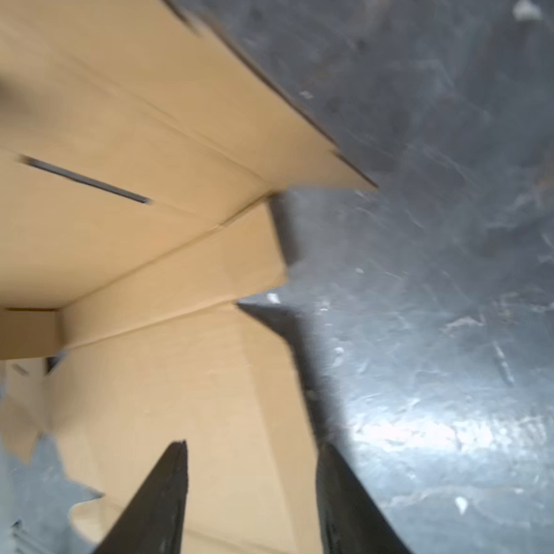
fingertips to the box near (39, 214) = Left by 10 cm, then up by 4 cm, then forward by 9 cm
